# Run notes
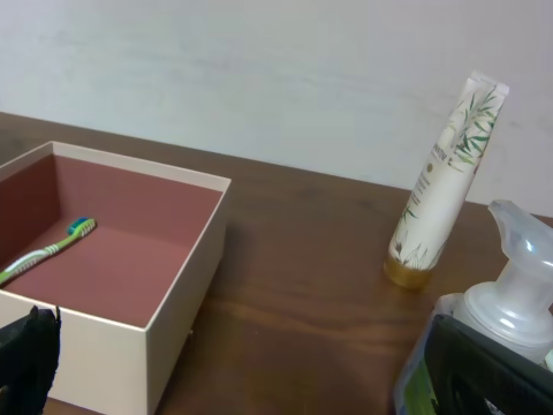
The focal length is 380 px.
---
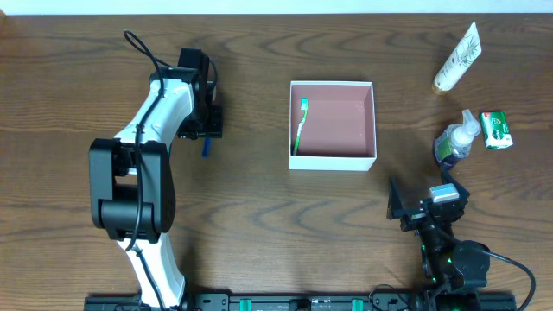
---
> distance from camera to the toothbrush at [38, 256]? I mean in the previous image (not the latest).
32.8 cm
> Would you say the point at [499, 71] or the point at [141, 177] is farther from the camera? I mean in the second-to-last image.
the point at [499, 71]
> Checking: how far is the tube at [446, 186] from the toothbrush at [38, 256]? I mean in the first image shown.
37.3 cm
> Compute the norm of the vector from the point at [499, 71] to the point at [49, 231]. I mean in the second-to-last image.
58.3 cm
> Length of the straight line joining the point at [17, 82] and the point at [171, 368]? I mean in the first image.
59.0 cm
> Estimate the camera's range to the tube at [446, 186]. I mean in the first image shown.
33.7 cm
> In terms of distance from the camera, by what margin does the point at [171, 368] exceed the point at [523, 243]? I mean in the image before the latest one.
7.6 cm
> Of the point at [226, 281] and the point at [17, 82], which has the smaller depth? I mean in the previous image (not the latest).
the point at [226, 281]
